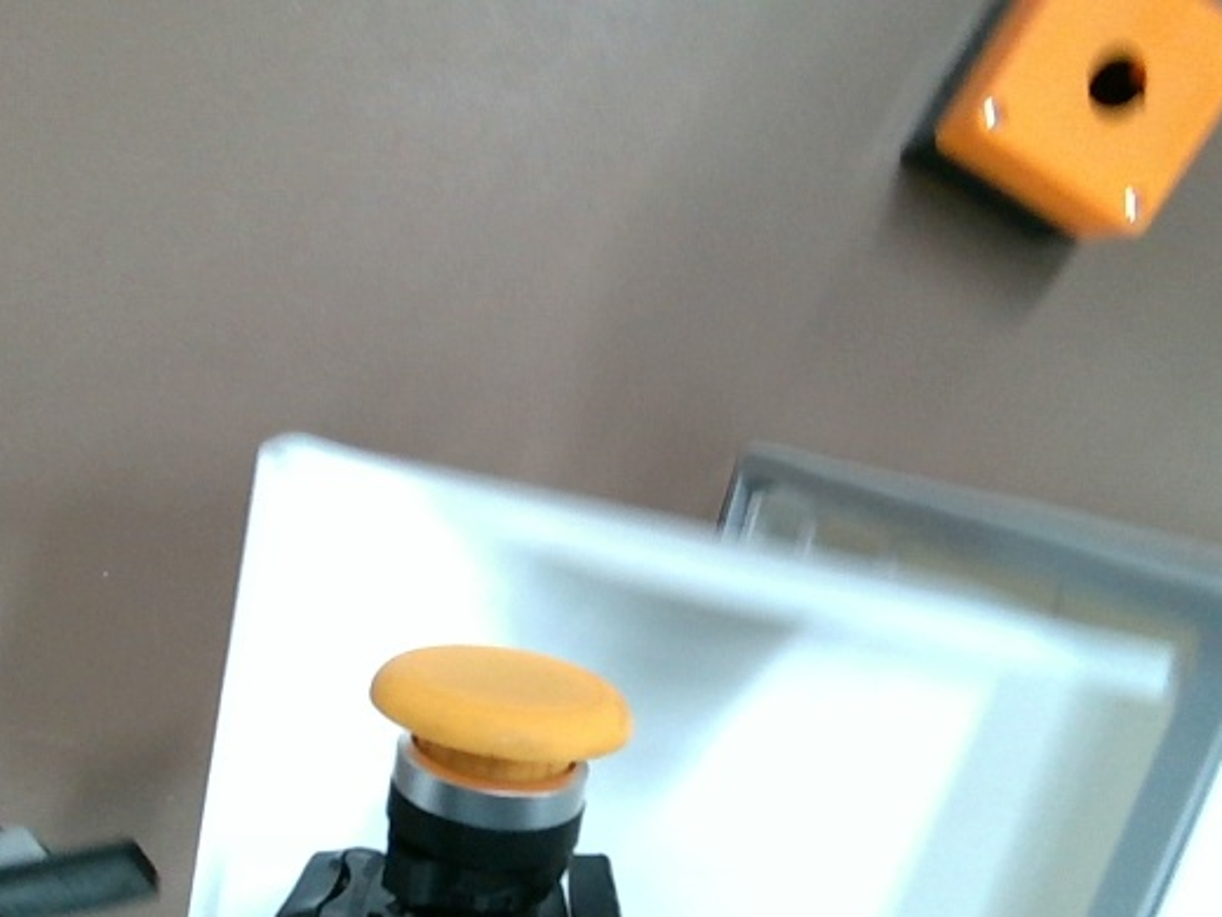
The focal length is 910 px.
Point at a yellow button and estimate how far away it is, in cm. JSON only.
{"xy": [494, 711], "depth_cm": 12.8}
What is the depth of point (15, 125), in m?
0.372
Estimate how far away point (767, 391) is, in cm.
41.0
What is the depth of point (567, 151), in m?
0.382
